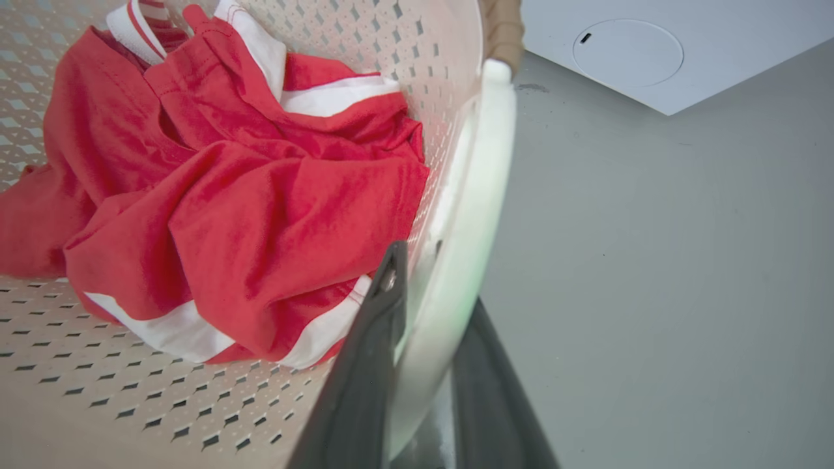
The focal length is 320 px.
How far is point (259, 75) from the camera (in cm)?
19.6
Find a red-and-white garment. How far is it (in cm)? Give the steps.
Pixel: (218, 202)
Edge pixels: (141, 338), (283, 46)
Span in the image = √((283 - 141)² + (338 - 46)²) = 325 px
Real span ≈ 19.8 cm
Distance = focal length · real span / span in the image = 320 · 19.8 / 325 = 19.5 cm
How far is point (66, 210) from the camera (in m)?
0.181
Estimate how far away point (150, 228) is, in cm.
17.4
